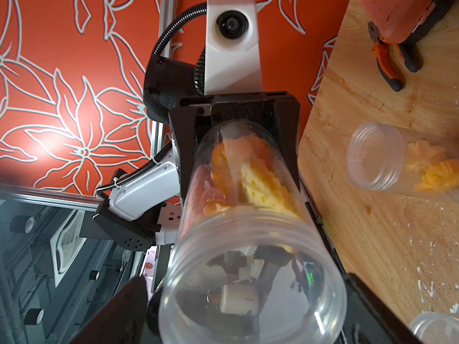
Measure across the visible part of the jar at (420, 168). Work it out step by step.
Physical size: about 6.1 cm
Endpoints: (416, 196), (427, 134)
Size in the image = sqrt((427 - 416)^2 + (196 - 134)^2) = 63 px
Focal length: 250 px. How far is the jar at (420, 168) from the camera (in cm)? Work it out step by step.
Depth = focal length * physical size / size in the image = 250 * 6.1 / 63 = 24.2 cm
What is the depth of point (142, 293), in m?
0.09
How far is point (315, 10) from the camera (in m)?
0.64
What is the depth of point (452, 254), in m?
0.27
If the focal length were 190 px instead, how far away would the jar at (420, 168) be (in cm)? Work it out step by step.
Depth = focal length * physical size / size in the image = 190 * 6.1 / 63 = 18.4 cm
